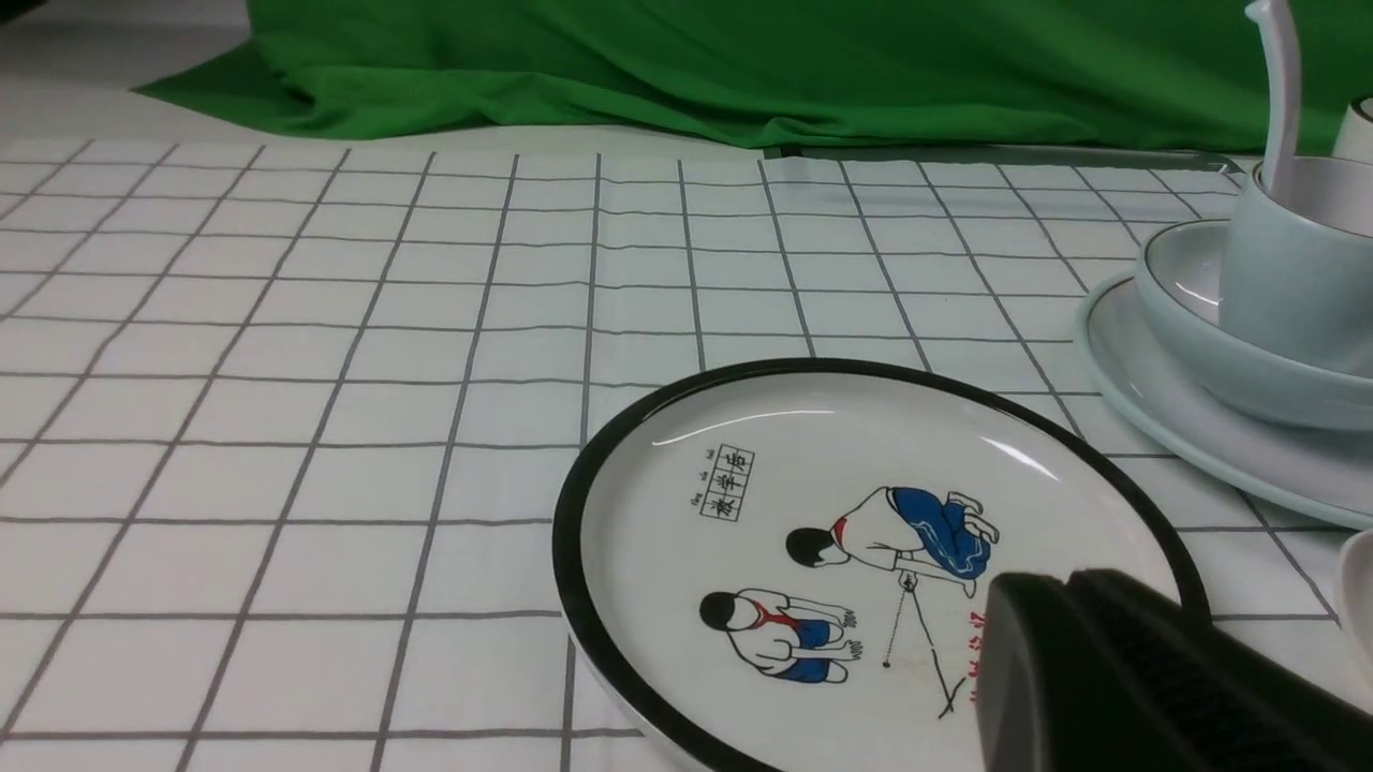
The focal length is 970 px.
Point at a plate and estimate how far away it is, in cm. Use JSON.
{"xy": [802, 502], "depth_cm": 32.4}
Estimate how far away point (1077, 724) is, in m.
0.087
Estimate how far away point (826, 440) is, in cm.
34.8
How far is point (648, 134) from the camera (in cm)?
60.1
